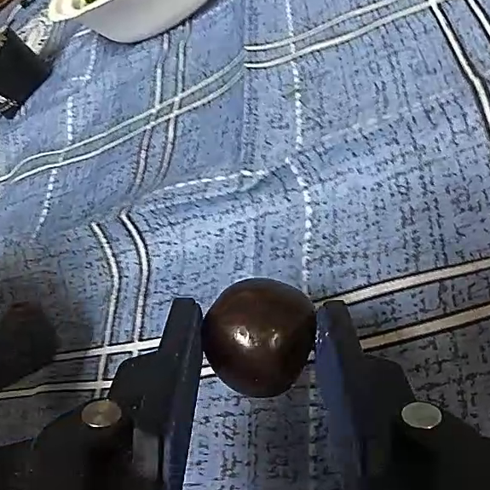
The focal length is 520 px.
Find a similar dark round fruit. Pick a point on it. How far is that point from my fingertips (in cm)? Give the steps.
Where the fingertips would meet: at (257, 322), depth ≈ 12.9 cm
Similar dark round fruit: at (262, 341), depth ≈ 11.7 cm
Ahead = object depth - fingertip depth = 11.7 - 12.9 = -1.2 cm
Right of the fingertips ≈ 0.1 cm
Down from the fingertips ≈ 0.1 cm
Total distance = sqrt(ahead^2 + right^2 + down^2) = sqrt((-1.2)^2 + 0.1^2 + 0.1^2) = 1.2 cm
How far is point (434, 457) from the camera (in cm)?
6.6
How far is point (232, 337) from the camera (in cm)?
11.8
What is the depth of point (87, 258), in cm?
21.8
